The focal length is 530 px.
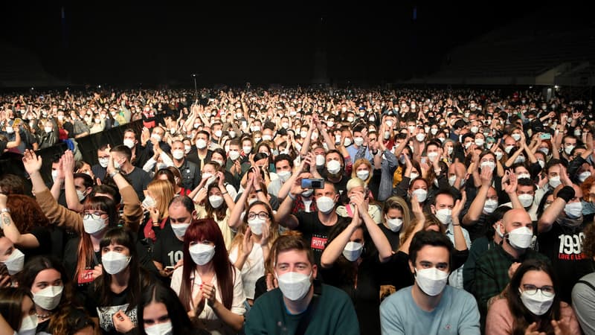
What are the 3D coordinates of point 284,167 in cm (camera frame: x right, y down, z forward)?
(-16, 0, 662)

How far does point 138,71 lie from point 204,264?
53.0 meters

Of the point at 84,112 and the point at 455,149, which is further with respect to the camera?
the point at 84,112

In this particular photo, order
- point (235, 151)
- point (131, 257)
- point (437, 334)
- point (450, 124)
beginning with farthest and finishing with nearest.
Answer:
point (450, 124) > point (235, 151) > point (131, 257) > point (437, 334)

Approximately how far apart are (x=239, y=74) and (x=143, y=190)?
50.9m

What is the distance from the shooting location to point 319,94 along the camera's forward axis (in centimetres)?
3669

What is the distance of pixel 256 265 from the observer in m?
4.24

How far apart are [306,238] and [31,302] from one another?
2.18 metres

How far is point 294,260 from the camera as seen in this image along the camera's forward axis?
299cm

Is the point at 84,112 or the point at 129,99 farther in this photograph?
the point at 129,99

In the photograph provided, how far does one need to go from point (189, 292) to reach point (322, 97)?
95.4 ft

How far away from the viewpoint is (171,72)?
180 ft

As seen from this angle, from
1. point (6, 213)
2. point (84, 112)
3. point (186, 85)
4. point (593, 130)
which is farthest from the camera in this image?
point (186, 85)

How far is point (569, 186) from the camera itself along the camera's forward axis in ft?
16.2

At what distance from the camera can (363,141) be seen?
366 inches

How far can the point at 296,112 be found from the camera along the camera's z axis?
18469 mm

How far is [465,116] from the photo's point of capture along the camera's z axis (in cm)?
1708

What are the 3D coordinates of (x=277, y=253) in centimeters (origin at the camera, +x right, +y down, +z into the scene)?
(-11, 49, 305)

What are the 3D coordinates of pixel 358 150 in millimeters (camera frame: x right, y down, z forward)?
(1031, -285, 9078)

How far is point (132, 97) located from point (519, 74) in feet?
87.5

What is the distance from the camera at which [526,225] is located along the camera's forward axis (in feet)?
13.3

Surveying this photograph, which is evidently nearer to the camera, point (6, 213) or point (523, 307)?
point (523, 307)

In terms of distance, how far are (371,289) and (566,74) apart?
106ft
